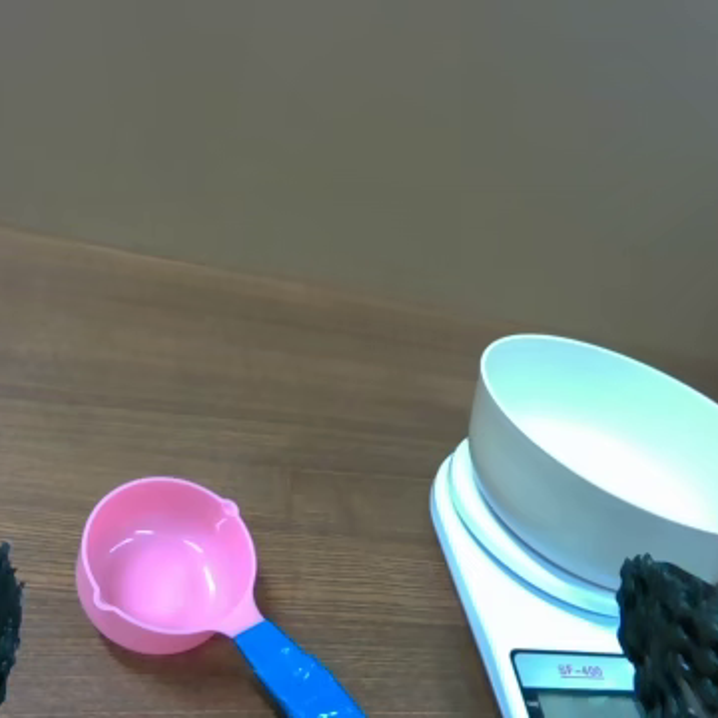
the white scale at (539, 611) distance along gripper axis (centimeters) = 15.4
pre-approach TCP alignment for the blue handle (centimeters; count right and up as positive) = (-1.3, -14.7)
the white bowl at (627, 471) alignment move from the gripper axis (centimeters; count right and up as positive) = (+17.8, -16.1)
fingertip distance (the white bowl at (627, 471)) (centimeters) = 34.9
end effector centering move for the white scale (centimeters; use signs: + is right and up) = (+9.8, -17.1)
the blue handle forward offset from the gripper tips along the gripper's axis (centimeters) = 9.7
